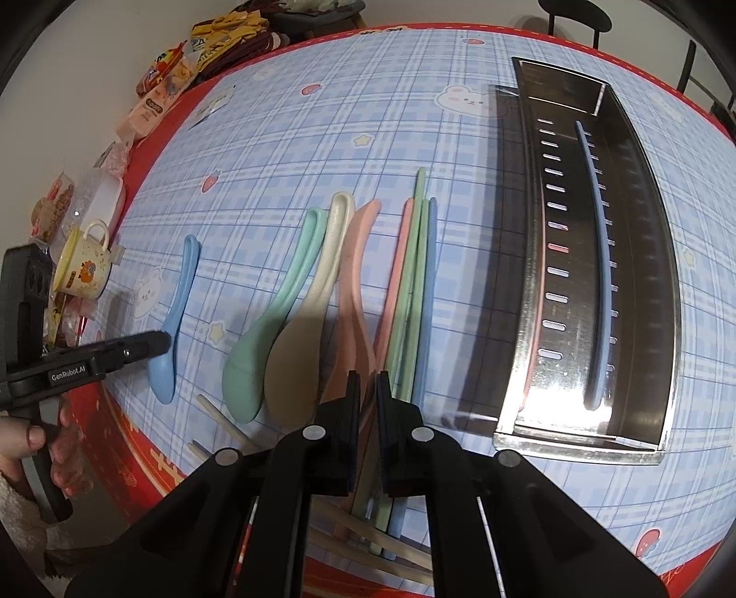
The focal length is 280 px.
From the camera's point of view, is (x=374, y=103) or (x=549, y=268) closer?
(x=549, y=268)

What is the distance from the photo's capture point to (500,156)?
167 mm

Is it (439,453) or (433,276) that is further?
(433,276)

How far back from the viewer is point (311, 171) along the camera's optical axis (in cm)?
20.9

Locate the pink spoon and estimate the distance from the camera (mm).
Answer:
(352,295), 159 mm

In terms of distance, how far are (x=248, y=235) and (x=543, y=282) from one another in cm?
21.0

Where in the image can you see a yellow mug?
(85, 271)

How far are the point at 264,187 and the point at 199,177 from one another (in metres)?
0.127

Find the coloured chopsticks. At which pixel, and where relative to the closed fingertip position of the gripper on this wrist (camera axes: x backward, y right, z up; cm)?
[419,277], offset (-2.5, 2.8, 5.2)

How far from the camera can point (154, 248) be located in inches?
10.04

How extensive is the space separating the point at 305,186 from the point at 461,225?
12.3 cm

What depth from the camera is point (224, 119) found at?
30.2 cm

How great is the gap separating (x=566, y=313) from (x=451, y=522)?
5.16 inches

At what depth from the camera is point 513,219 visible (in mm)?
152

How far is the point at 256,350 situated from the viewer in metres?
0.162

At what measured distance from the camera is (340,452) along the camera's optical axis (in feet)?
0.235

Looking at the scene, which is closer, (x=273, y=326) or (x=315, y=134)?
(x=273, y=326)

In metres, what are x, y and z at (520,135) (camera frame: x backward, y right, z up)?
(-0.167, 0.120, 0.133)

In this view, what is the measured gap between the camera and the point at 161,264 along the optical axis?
0.788ft

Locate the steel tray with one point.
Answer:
[584, 443]

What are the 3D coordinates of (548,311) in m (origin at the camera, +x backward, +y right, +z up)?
(-0.131, 0.099, -0.003)
